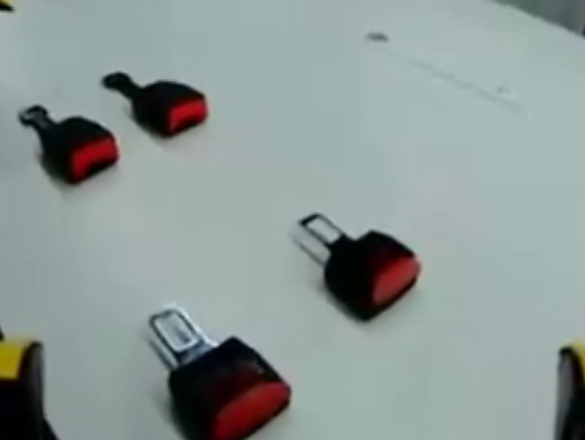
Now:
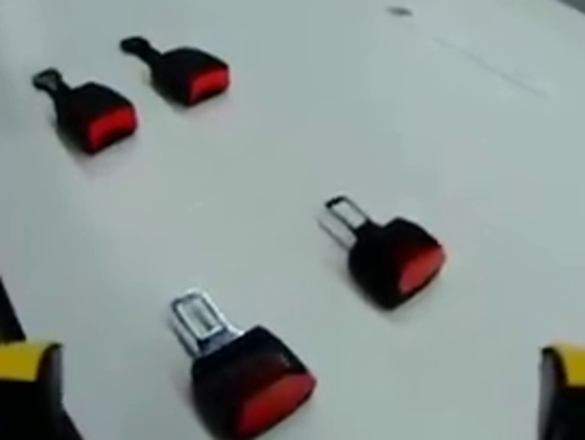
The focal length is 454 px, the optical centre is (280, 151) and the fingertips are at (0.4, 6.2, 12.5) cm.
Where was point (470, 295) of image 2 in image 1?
[448, 302]
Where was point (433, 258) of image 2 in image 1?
[407, 268]
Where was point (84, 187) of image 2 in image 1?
[68, 215]
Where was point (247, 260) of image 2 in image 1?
[223, 277]
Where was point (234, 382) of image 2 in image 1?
[209, 391]
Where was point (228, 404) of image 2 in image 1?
[203, 414]
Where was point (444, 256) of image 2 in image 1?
[418, 266]
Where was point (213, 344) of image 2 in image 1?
[189, 356]
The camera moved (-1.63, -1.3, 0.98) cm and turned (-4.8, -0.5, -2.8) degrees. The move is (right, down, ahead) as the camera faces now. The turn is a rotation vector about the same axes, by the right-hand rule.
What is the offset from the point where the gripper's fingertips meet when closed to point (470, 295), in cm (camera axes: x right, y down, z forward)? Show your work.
In image 1: (448, 302)
Lens distortion: too large to triangulate
Estimated depth: about 27.7 cm
Right of the camera: about 12.8 cm
Down from the camera: about 9.7 cm
Offset = (right, down, depth) - fingertips = (12.8, 9.7, 27.7) - (0.4, 6.2, 12.5) = (12.4, 3.5, 15.2) cm
Between the fingers? no
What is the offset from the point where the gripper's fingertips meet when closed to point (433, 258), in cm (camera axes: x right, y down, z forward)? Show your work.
In image 1: (407, 268)
Lens distortion: too large to triangulate
Estimated depth: about 27.1 cm
Right of the camera: about 9.7 cm
Down from the camera: about 6.8 cm
Offset = (right, down, depth) - fingertips = (9.7, 6.8, 27.1) - (0.4, 6.2, 12.5) = (9.3, 0.6, 14.6) cm
Between the fingers? no
